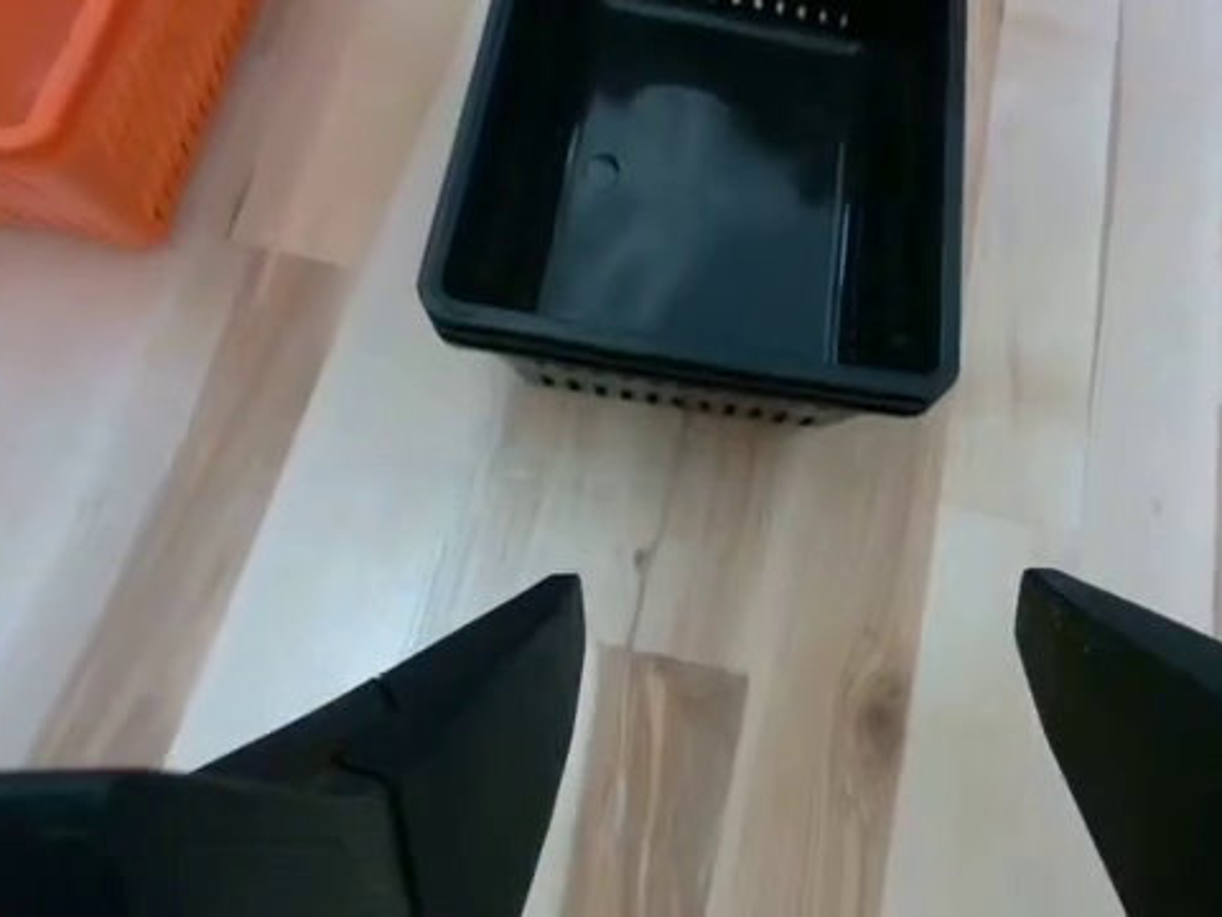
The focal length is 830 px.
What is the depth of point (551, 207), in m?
0.231
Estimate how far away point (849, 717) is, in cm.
21.5
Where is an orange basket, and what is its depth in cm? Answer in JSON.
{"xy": [59, 87], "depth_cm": 16.9}
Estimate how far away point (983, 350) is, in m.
0.254
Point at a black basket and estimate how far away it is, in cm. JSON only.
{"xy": [698, 233], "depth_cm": 24.3}
